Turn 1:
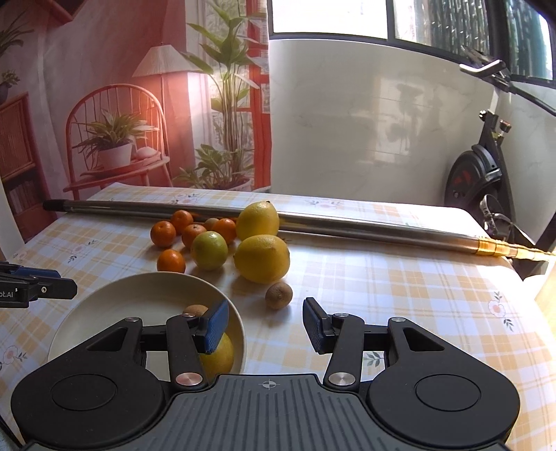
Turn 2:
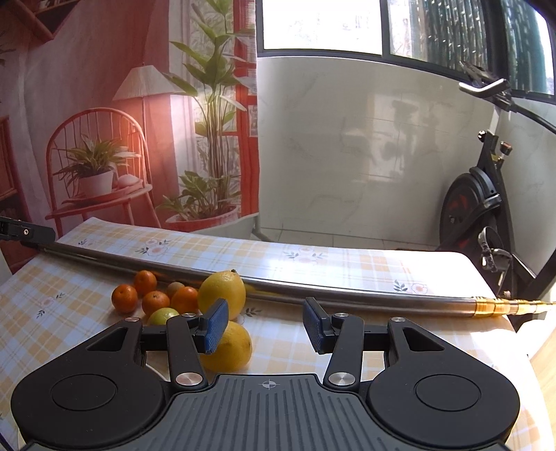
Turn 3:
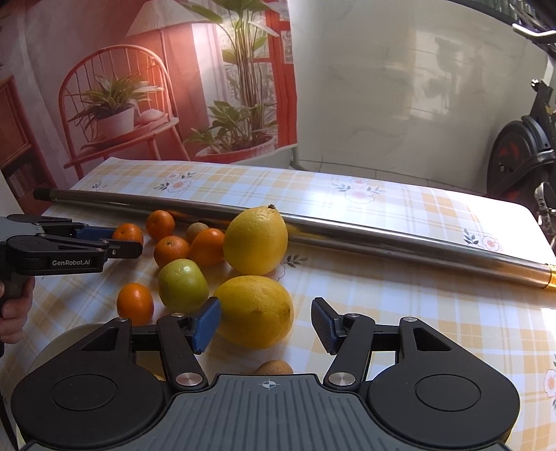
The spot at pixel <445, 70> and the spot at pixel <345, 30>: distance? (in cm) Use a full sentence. Measured in 3D, the distance from the spot at pixel <445, 70> to the spot at pixel <345, 30> is 48.5 cm.
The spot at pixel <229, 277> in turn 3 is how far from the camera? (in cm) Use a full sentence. The scene depth at the spot at pixel <229, 277> in turn 3 is 25.0 cm.
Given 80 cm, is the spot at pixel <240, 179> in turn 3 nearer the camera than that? Yes
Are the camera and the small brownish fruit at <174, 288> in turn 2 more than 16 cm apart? Yes
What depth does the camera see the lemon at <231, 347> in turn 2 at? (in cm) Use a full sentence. Measured from the camera, the lemon at <231, 347> in turn 2 is 22.2 cm away.
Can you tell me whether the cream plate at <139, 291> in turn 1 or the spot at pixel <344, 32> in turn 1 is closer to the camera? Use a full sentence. Weighing the cream plate at <139, 291> in turn 1 against the spot at pixel <344, 32> in turn 1 for camera distance, the nearer is the cream plate at <139, 291> in turn 1.
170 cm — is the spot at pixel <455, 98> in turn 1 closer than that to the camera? Yes
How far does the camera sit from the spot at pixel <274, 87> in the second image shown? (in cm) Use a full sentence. In camera coordinates, the spot at pixel <274, 87> in the second image shown has a depth of 112.5 cm.
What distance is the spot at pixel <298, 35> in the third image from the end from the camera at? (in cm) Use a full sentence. Judging by eye, the spot at pixel <298, 35> in the third image from the end is 105.7 cm from the camera.
